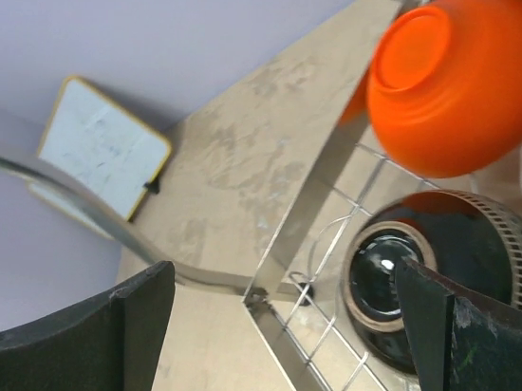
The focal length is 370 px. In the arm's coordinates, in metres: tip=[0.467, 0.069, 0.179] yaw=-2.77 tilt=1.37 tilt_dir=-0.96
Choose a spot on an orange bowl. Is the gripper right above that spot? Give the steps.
Orange bowl: pixel (465, 65)
Where the gripper would land: (370, 286)
Gap right in the image: about 0.061 m
Gap up in the image: about 0.101 m
Image right, in the arm's axes = (cos(yaw), sin(yaw)) = (cos(-2.77), sin(-2.77)) = (-0.932, -0.363)
Image up, in the arm's axes = (-sin(yaw), cos(yaw)) = (0.363, -0.932)
Move = gap right * image right + gap up * image up = 0.061 * (-0.932, -0.363) + 0.101 * (0.363, -0.932) = (-0.020, -0.116) m
Target = tip + move = (0.467, 0.069) + (-0.020, -0.116) = (0.447, -0.047) m
Distance to move = sqrt((-0.020)^2 + (-0.116)^2) = 0.118 m
Lined up (within 0.02 m)? 0.118 >= 0.02, so no
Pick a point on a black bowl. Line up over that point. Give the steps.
Black bowl: pixel (465, 235)
Where the gripper would land: (370, 286)
Gap right in the image: about 0.044 m
Gap up in the image: about 0.017 m
Image right, in the arm's axes = (cos(yaw), sin(yaw)) = (cos(-2.77), sin(-2.77)) = (-0.932, -0.363)
Image up, in the arm's axes = (-sin(yaw), cos(yaw)) = (0.363, -0.932)
Move = gap right * image right + gap up * image up = 0.044 * (-0.932, -0.363) + 0.017 * (0.363, -0.932) = (-0.035, -0.032) m
Target = tip + move = (0.467, 0.069) + (-0.035, -0.032) = (0.432, 0.037) m
Distance to move = sqrt((-0.035)^2 + (-0.032)^2) = 0.047 m
Lined up before moving (within 0.02 m)? 0.047 >= 0.02, so no
